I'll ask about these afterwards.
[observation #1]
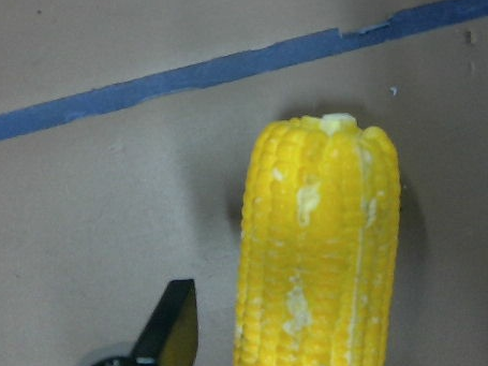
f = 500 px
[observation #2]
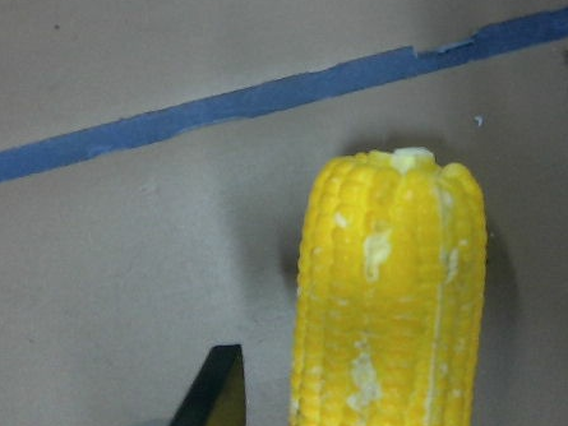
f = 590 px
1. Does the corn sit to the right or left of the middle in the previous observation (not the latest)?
right
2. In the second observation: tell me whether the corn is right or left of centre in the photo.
right
